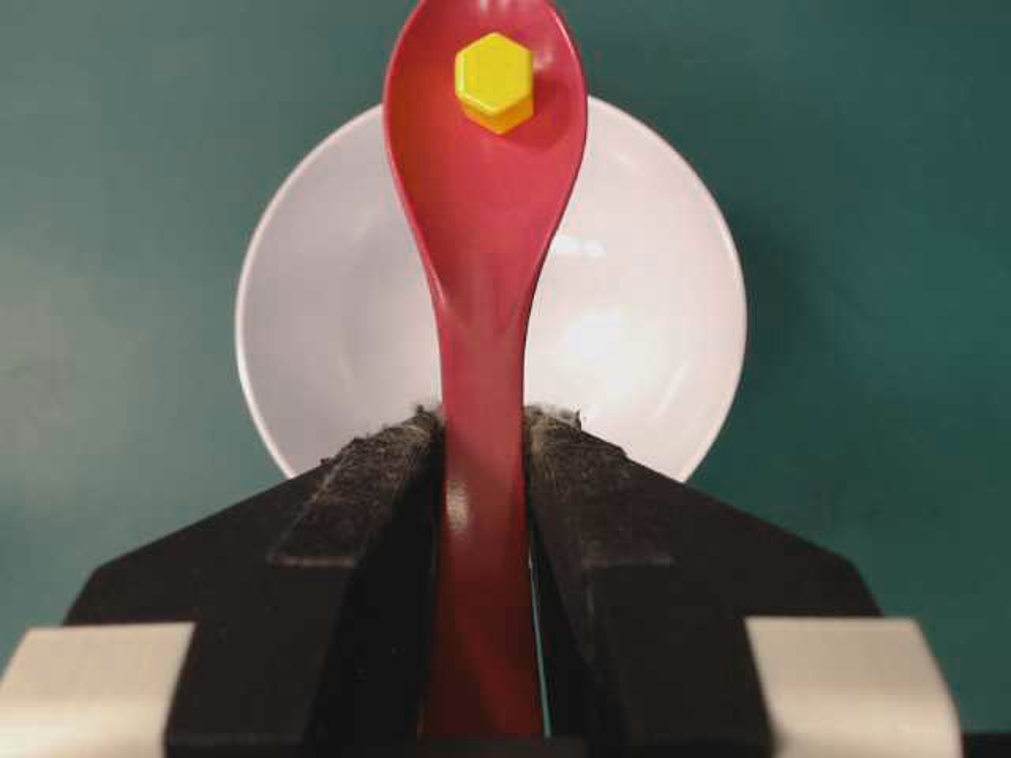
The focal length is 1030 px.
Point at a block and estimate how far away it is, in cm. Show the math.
Pixel: (496, 82)
Edge pixels: (455, 84), (533, 84)
Apparent span = 533 - 455 = 78 px
Real span ≈ 1.2 cm
Distance = focal length · real span / apparent span = 1030 · 1.2 / 78 = 15.8 cm
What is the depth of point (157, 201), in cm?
39.2
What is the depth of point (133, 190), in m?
0.393
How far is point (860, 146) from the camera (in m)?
0.387
